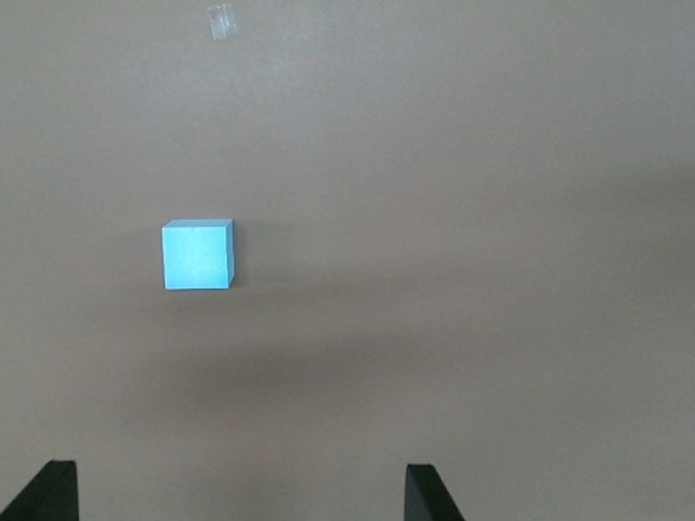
Could you work out the full three-part move from my fingertips to the blue block at (x=196, y=244), in cm? Tell me briefly.
Answer:
Should be 7.0 centimeters to the left, 4.8 centimeters up and 37.7 centimeters forward.
